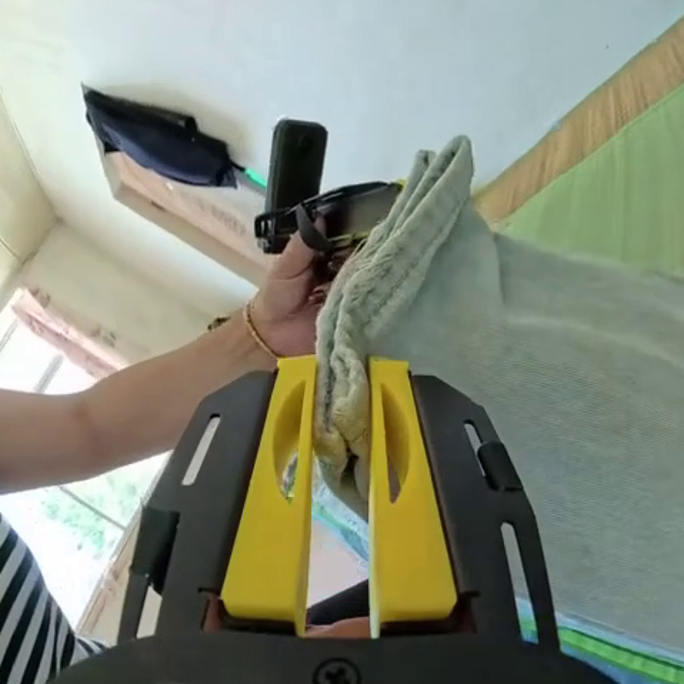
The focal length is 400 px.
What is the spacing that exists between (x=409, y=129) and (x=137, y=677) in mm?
1108

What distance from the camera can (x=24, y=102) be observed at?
1.436 metres

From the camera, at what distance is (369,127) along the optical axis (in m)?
0.999

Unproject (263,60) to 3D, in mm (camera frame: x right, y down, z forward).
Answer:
(-209, -766, 929)

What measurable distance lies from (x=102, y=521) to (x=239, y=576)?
3.213m

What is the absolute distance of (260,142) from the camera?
1217 millimetres

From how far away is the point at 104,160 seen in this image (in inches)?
68.05

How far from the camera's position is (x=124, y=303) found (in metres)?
2.740

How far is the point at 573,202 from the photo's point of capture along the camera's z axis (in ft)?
1.762

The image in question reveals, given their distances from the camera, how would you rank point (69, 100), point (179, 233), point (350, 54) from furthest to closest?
point (179, 233) > point (69, 100) > point (350, 54)

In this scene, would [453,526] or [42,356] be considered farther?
[42,356]

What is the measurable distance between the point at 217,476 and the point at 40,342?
3.488m

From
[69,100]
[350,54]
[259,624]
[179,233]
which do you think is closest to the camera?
[259,624]

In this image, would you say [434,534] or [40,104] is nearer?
[434,534]

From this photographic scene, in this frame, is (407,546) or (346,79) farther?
(346,79)

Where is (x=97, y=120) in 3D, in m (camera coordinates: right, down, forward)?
(-0.966, -0.900, 1.290)

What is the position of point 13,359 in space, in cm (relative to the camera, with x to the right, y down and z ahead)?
(-263.2, 9.0, 255.8)

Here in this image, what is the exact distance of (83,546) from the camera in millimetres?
2346

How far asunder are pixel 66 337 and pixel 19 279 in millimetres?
691

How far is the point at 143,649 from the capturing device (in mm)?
42

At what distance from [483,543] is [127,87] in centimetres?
170.0

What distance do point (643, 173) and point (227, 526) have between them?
1.890ft

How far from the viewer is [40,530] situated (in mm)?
2274
